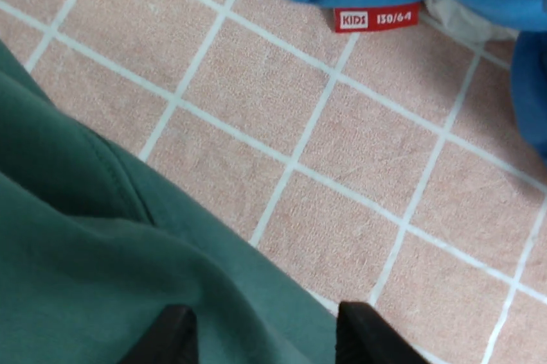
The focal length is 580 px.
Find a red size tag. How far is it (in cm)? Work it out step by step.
Position in the image: (376, 18)
Edge pixels: (334, 21), (417, 15)
Size in pixels = √((417 - 334)² + (21 - 15)²) = 83 px
Physical size ≈ 3.0 cm
Depth = focal length × physical size / size in pixels = 580 × 3.0 / 83 = 21.0 cm
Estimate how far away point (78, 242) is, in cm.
16.6
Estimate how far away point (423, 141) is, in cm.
21.9
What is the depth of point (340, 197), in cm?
20.9
